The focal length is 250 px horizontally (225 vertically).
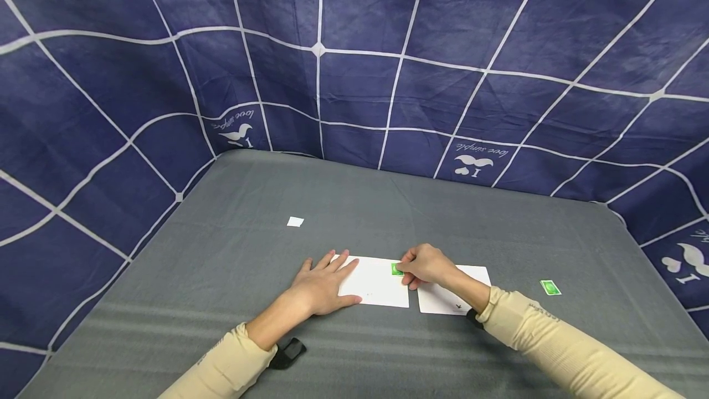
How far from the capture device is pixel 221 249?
46.2 centimetres

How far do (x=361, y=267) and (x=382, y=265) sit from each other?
41mm

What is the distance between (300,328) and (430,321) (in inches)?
8.19

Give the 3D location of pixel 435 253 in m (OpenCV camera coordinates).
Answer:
(0.123, 0.095, 0.408)

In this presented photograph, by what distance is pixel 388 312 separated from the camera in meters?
0.418

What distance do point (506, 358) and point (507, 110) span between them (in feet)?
1.598

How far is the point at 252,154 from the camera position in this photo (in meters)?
0.646

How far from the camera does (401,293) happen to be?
44.0 cm

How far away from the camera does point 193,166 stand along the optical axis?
563mm

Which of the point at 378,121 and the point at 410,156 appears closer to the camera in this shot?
the point at 378,121

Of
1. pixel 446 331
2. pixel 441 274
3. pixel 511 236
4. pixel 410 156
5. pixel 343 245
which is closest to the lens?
pixel 441 274

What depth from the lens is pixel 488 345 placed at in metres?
0.401

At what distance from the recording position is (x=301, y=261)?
0.463 meters

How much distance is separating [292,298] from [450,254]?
323 mm

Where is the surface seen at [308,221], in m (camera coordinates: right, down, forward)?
(-0.104, 0.049, 0.523)

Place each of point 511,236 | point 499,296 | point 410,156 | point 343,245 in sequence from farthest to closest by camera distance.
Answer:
1. point 410,156
2. point 511,236
3. point 343,245
4. point 499,296

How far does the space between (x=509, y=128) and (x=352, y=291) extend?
19.17 inches

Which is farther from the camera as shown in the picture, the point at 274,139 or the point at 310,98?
the point at 274,139

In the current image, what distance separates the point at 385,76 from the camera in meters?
0.489

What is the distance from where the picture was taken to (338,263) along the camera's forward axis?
17.63 inches

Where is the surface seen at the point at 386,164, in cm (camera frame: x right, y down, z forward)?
(7.1, -10.1, 65.5)

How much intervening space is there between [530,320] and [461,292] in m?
0.078

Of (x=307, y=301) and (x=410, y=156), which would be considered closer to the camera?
(x=307, y=301)
